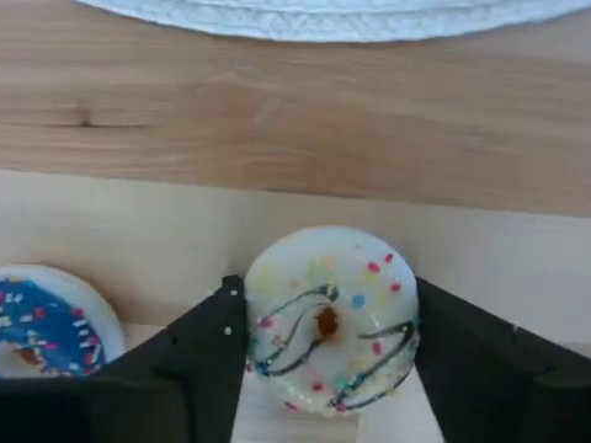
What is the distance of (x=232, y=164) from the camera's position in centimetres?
9.5

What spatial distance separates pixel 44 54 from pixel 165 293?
0.209 feet

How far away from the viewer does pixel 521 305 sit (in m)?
0.109

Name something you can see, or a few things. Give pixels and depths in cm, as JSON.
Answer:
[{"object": "white donut", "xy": [331, 316], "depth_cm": 9.3}, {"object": "blue donut", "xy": [10, 332], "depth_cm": 9.4}]

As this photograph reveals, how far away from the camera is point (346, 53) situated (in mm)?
86

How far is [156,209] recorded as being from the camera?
0.326 ft

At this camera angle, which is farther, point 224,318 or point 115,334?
point 115,334

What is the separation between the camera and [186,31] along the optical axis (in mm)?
84

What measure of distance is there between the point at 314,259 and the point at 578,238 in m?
0.068

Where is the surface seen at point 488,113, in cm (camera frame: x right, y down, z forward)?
(4.3, -2.4, 9.0)

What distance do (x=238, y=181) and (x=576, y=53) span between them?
3.09 inches

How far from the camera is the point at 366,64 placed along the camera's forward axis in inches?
3.40

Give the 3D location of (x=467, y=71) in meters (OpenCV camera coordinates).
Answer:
(0.037, -0.032, 0.087)

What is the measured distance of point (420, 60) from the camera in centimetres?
8.6

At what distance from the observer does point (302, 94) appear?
0.089 m
